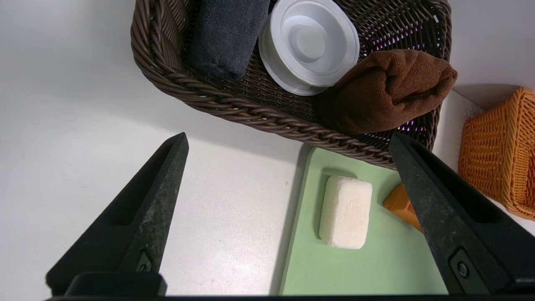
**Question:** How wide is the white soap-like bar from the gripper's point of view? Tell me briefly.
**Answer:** Approximately 2.4 inches.

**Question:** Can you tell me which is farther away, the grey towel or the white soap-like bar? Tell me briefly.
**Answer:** The white soap-like bar is the more distant one.

